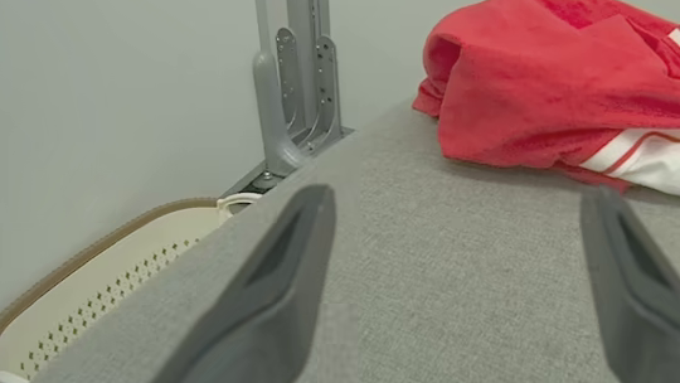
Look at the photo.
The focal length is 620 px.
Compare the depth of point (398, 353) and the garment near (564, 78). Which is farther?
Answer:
The garment near (564, 78)
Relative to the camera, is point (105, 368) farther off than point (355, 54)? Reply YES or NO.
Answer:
NO
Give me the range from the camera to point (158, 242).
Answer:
27.7 in
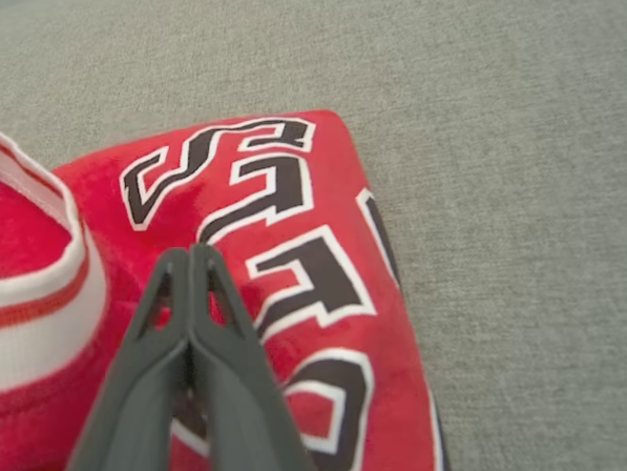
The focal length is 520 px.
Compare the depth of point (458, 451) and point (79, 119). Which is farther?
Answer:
Point (79, 119)
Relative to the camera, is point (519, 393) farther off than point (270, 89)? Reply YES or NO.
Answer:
NO
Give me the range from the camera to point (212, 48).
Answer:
9.4 in
